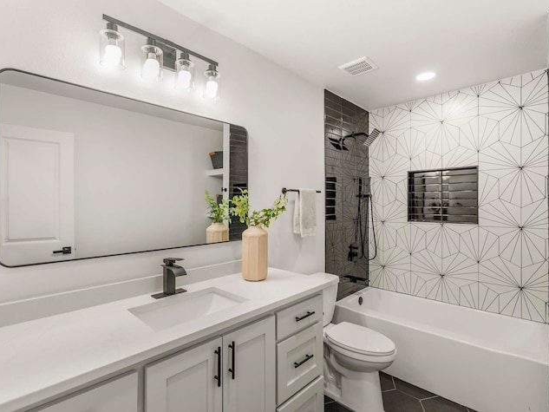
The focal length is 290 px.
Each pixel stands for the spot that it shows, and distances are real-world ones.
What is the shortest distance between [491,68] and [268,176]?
2025 millimetres

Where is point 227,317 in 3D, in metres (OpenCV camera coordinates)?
(-0.18, 0.43, 1.11)

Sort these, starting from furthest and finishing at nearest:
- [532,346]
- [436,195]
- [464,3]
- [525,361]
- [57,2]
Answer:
[436,195] → [532,346] → [525,361] → [464,3] → [57,2]

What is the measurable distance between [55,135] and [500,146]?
10.6 feet

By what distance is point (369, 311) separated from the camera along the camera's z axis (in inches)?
103

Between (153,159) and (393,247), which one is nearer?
(153,159)

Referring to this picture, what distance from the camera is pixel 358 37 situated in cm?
190

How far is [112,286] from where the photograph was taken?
4.36ft

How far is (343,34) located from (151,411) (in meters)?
2.17

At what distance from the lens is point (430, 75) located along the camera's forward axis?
2443 mm

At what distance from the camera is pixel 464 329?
2645 millimetres

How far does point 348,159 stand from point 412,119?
0.81 meters

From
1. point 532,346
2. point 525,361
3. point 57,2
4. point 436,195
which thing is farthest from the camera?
point 436,195

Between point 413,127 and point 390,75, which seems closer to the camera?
point 390,75

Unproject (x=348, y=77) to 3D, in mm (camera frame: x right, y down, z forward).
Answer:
(640, -1115, 2493)

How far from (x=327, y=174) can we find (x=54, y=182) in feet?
7.02

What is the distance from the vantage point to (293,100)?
94.0 inches

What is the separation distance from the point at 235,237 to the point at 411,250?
2.11 metres

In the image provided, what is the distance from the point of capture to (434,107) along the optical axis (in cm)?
294

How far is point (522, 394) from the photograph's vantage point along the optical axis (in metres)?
1.86

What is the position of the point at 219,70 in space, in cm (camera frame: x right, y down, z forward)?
(-35, -86, 182)

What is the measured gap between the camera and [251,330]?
122cm
